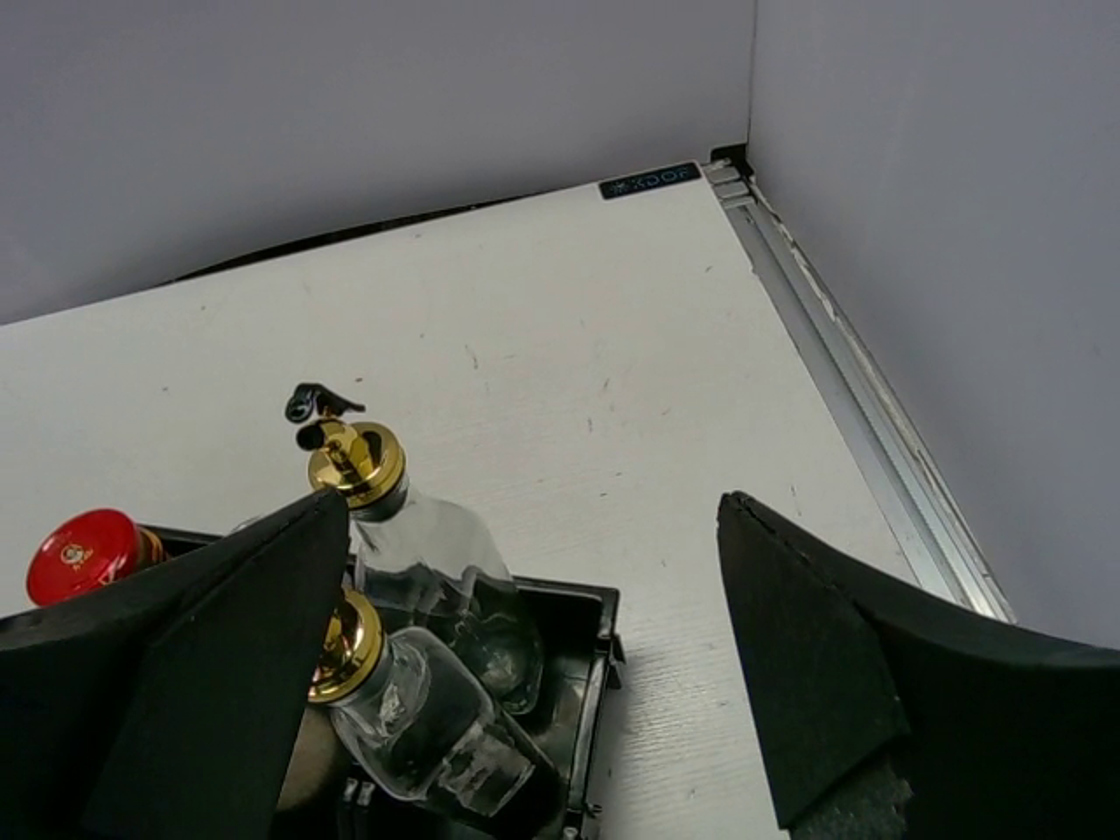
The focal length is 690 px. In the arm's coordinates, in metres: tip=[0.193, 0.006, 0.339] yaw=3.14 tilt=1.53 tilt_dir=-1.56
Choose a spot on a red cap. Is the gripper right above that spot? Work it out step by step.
Red cap: at (91, 552)
Spot straight below the gripper: (641, 781)
Gap right in the picture ≈ -0.307 m
Gap up in the picture ≈ 0.104 m
Picture right, in the arm's axes = (cos(yaw), sin(yaw)) = (cos(3.14), sin(3.14)) = (-1.000, 0.002)
Picture up, in the arm's axes = (-sin(yaw), cos(yaw)) = (-0.002, -1.000)
Move = gap right × picture right + gap up × picture up = -0.307 × (-1.000, 0.002) + 0.104 × (-0.002, -1.000) = (0.307, -0.105) m
Goal = tip + move = (0.193, 0.006) + (0.307, -0.105) = (0.500, -0.099) m
Distance to move = √(0.307² + (-0.105)²) = 0.324 m
Lined up (within 0.02 m)? 0.324 ≥ 0.02, so no
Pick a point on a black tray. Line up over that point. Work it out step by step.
Black tray: at (578, 613)
Spot straight below the gripper: (641, 781)
Gap right in the picture ≈ -0.029 m
Gap up in the picture ≈ 0.084 m
Picture right, in the arm's axes = (cos(yaw), sin(yaw)) = (cos(3.14), sin(3.14)) = (-1.000, 0.002)
Picture up, in the arm's axes = (-sin(yaw), cos(yaw)) = (-0.002, -1.000)
Move = gap right × picture right + gap up × picture up = -0.029 × (-1.000, 0.002) + 0.084 × (-0.002, -1.000) = (0.029, -0.084) m
Goal = tip + move = (0.193, 0.006) + (0.029, -0.084) = (0.222, -0.078) m
Distance to move = √(0.029² + (-0.084)²) = 0.089 m
Lined up before moving (within 0.02 m)? 0.089 ≥ 0.02, so no
